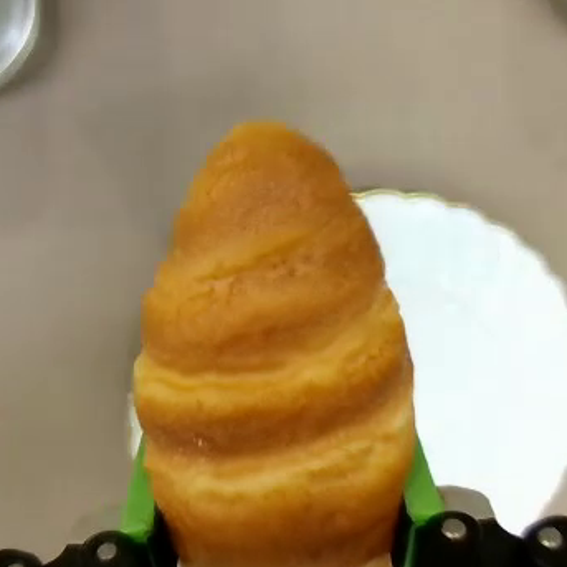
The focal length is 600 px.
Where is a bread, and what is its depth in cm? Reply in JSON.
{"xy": [275, 369], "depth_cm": 10.4}
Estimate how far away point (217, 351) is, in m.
0.105
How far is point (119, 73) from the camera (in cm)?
24.1
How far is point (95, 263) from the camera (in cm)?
26.3
